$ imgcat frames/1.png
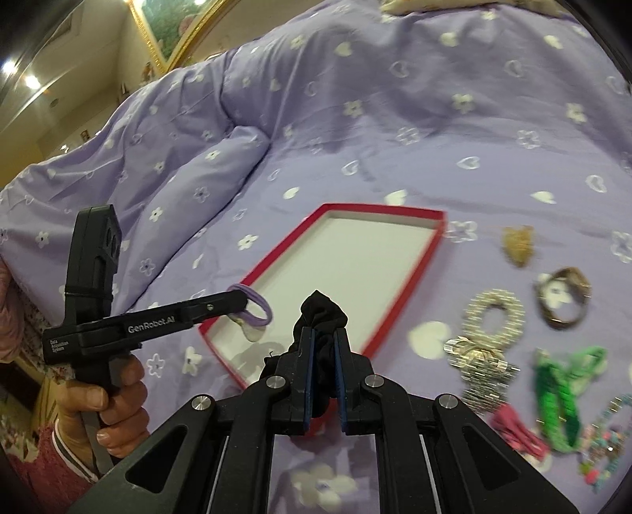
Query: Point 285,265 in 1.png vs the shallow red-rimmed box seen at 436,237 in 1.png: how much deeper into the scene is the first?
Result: 11.1 centimeters.
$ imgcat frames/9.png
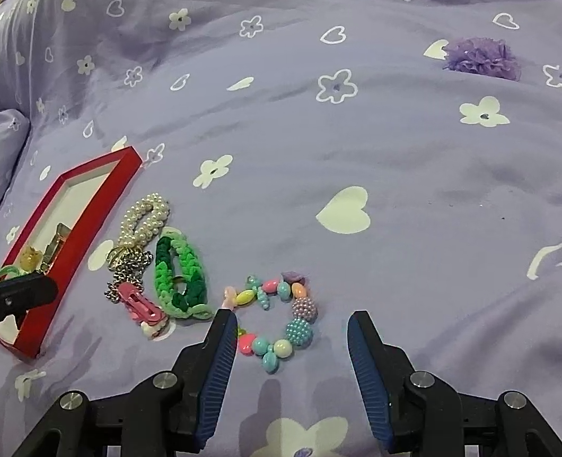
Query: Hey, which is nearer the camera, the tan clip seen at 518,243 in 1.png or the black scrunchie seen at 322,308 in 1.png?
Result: The black scrunchie.
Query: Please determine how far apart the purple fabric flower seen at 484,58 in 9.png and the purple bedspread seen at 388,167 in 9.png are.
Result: 15.4 centimeters.
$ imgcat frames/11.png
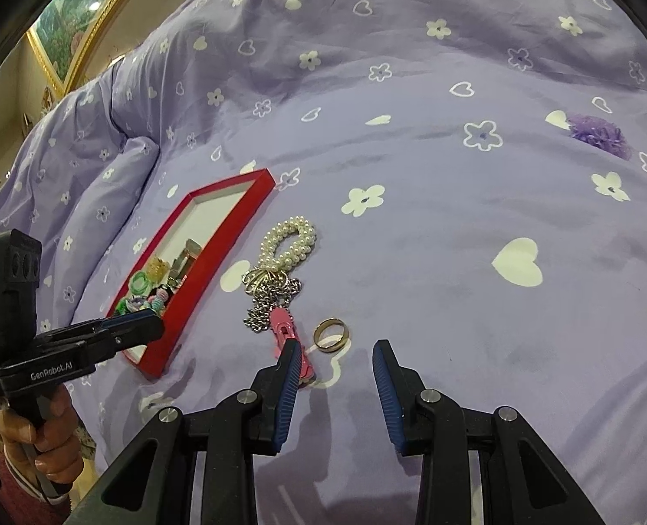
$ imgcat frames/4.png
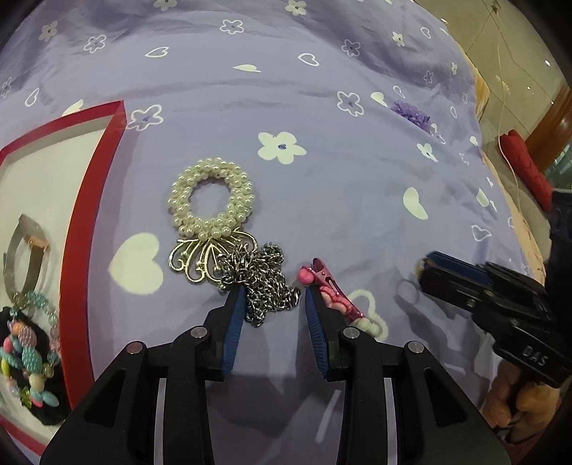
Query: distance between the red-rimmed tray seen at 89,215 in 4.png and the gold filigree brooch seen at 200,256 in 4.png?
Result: 8.4 centimeters.
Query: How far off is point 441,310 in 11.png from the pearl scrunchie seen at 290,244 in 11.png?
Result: 14.8 centimeters.
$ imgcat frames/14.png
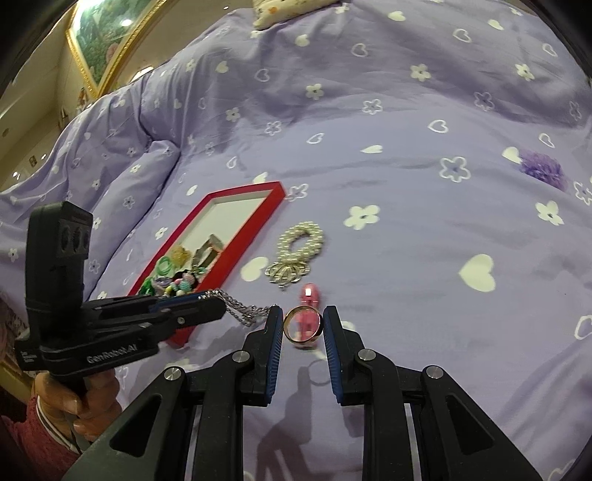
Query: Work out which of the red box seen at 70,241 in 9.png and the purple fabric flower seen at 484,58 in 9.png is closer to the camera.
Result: The purple fabric flower.
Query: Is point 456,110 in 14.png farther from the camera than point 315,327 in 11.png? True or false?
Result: True.
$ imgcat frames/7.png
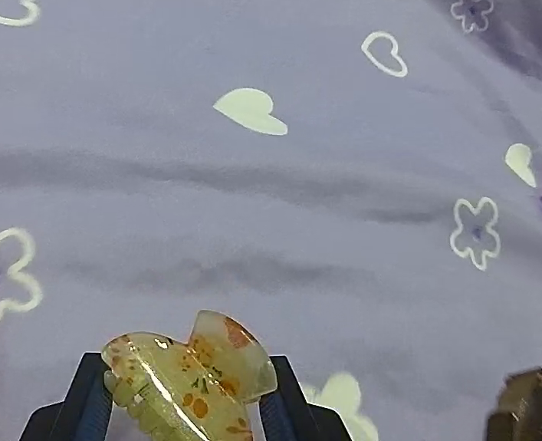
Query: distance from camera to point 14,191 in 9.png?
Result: 59.7 centimeters.
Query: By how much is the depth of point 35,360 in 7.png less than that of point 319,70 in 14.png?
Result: 25.5 centimeters.
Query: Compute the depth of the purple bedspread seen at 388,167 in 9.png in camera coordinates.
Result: 21.9 centimeters.
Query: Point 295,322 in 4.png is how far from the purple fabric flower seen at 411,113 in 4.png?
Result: 36.2 centimeters.
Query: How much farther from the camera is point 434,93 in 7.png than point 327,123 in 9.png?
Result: 5.1 centimeters.
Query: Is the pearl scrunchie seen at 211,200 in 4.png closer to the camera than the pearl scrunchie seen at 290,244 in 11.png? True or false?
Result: True.
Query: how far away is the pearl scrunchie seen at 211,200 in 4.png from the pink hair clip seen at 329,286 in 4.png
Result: 9.1 centimeters.
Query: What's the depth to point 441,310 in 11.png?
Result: 14.7 centimeters.
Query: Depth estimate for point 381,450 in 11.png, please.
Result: 10.5 centimeters.
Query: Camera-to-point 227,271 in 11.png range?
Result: 26.6 centimeters.
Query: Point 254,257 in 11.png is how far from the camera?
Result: 26.1 centimeters.
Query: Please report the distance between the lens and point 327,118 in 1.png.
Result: 49.3 centimeters.
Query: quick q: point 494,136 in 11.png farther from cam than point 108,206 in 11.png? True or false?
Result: False.
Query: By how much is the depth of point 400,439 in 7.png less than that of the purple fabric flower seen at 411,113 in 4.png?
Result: 9.6 centimeters.
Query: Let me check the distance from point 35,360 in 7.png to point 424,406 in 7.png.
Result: 15.9 centimeters.
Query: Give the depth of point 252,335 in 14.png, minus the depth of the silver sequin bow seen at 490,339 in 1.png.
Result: -6.0 centimeters.
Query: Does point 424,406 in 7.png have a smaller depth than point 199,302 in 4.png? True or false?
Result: False.
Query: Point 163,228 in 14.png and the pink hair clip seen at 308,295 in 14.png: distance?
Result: 47.8 centimeters.
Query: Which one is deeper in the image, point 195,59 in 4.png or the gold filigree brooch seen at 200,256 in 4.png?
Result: Point 195,59 in 4.png.
